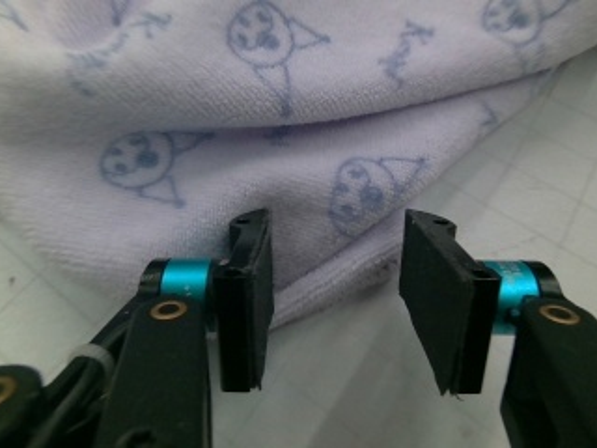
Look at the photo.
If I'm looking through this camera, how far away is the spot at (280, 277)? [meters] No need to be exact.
Around 0.10 meters.
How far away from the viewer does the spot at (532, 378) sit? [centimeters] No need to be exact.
6 centimeters or so.
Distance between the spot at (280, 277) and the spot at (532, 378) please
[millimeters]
~55 millimeters
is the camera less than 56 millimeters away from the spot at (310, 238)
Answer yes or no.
No.
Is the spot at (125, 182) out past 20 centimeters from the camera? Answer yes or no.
No.
